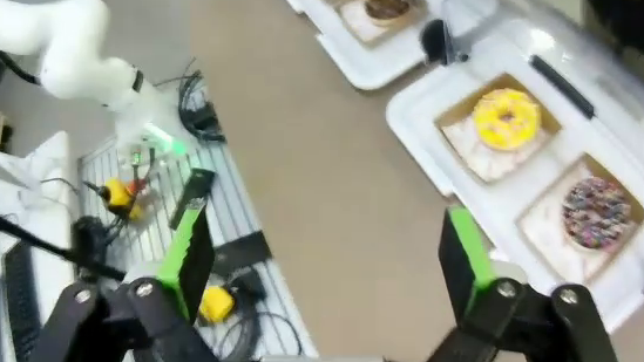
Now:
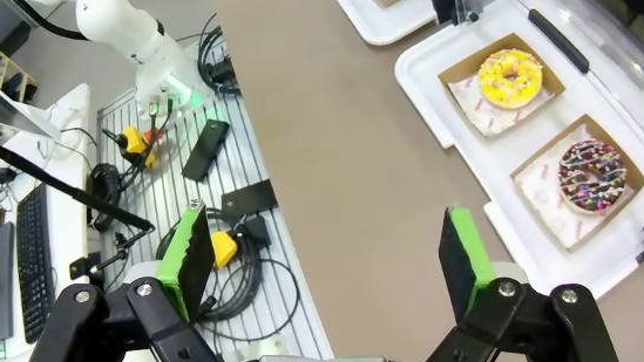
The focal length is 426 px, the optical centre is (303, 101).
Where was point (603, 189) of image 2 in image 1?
[606, 226]
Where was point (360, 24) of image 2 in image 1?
[346, 67]
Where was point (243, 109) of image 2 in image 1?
[228, 157]
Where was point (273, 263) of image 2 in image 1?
[271, 315]
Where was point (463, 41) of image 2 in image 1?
[455, 83]
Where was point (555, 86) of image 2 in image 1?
[552, 125]
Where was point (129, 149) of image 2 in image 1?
[113, 201]
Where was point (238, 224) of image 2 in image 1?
[232, 278]
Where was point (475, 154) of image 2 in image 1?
[476, 201]
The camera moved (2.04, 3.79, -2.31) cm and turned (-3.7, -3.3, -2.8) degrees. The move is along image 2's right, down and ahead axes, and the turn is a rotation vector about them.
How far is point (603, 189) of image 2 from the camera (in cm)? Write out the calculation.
Same point in image 1: (606, 226)
Lens distortion: too large to triangulate
Depth ≈ 41.3 cm
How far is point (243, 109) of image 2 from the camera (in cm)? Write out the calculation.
Same point in image 1: (228, 157)
Lens distortion: small
Corrected for the turn = (228, 157) rotated by (3.7, 3.3, 2.8) degrees = (252, 126)
Shift in y = 126 - 109 = 17 px
Pixels from centre = 126 - 101 = 25 px
Depth = (focal length · move down - pixels from centre · move ahead) / shift = (426 · 3.79 - 25 · (-2.31)) / 17 = (1614.54 - (-57.75)) / 17 = 1672.29 / 17 = 98.4 cm
